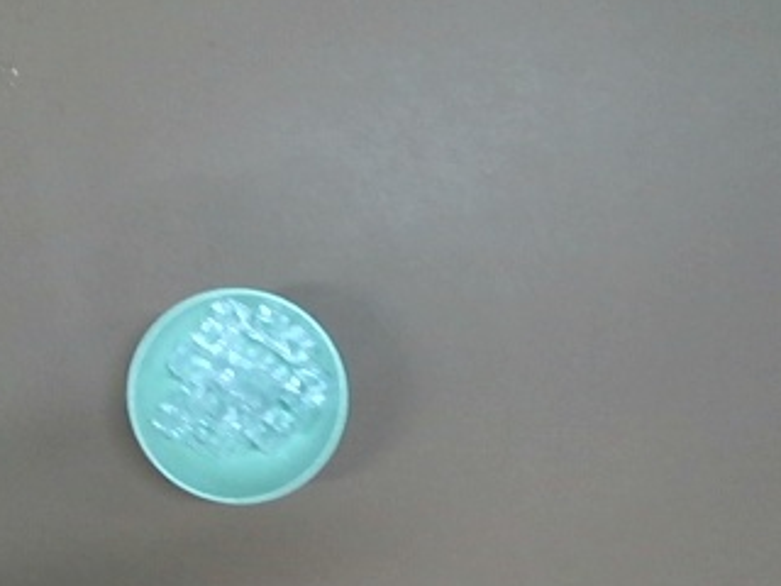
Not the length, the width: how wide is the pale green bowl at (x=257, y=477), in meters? Around 0.137 m
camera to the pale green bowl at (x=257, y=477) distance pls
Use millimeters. Around 613 mm
